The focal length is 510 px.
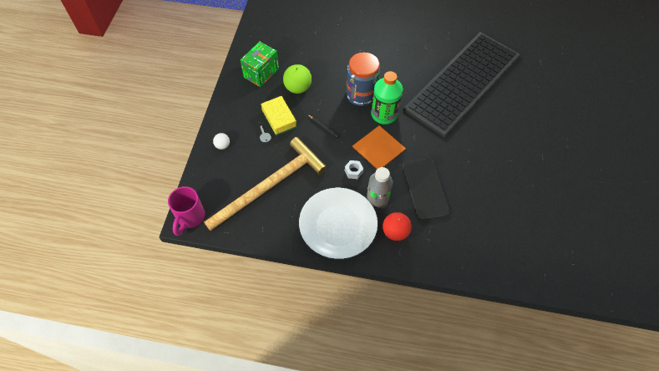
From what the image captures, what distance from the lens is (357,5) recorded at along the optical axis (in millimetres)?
1529

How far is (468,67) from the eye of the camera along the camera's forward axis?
138.9 cm

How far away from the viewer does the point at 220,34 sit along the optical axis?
255.9 cm

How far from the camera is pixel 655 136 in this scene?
51.24 inches

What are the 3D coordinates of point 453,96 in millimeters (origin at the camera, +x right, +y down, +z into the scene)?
(323, -231, 1339)

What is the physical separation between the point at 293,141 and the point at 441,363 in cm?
102.0

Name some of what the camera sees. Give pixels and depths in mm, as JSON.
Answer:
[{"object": "bottle", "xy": [387, 99], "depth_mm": 1229}, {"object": "tile", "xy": [378, 147], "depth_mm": 1275}, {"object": "mug", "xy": [184, 203], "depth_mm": 1185}, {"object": "jar", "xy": [362, 78], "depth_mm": 1251}]

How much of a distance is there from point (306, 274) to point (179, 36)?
1.408 meters

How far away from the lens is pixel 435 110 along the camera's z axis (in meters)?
1.316

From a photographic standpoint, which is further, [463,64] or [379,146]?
[463,64]

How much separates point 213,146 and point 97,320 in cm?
99.3

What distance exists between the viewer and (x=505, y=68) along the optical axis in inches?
54.75

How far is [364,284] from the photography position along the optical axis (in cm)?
192.6

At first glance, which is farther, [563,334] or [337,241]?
[563,334]

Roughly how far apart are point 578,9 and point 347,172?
35.13 inches

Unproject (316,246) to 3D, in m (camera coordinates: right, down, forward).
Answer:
(-0.028, 0.134, 1.130)

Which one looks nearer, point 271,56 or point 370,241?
point 370,241

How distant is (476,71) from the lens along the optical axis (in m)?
1.382
